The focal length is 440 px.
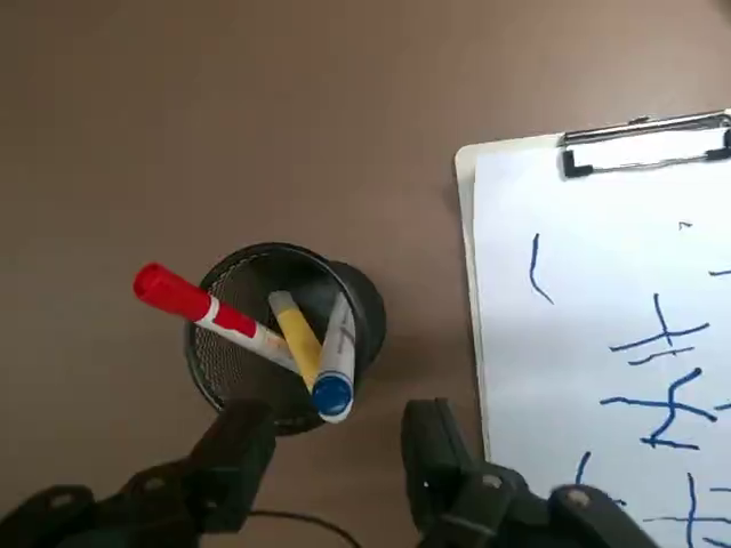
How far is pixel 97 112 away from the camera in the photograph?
0.332 m

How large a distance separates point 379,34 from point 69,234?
273 mm

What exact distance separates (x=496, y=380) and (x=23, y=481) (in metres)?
0.364

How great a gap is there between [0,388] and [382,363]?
303 millimetres

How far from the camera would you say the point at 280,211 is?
306 mm

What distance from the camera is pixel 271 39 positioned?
309mm

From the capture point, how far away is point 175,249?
319 millimetres

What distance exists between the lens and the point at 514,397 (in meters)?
0.277

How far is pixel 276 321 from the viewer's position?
0.935ft

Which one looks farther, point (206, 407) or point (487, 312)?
point (206, 407)

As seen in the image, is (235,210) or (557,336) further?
(235,210)

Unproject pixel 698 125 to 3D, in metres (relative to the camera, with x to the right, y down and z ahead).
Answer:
(0.194, -0.091, 0.258)

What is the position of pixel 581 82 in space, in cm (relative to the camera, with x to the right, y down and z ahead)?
(13.3, -12.3, 27.4)

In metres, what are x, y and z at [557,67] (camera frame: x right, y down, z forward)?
(0.119, -0.133, 0.276)

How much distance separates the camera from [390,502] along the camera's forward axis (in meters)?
0.292

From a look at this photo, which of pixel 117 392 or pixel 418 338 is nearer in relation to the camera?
pixel 418 338

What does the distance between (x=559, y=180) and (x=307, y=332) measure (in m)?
0.178

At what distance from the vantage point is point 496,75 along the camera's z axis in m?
0.283

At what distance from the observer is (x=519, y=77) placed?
0.280 metres

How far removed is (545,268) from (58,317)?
354 mm

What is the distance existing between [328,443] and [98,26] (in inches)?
13.90
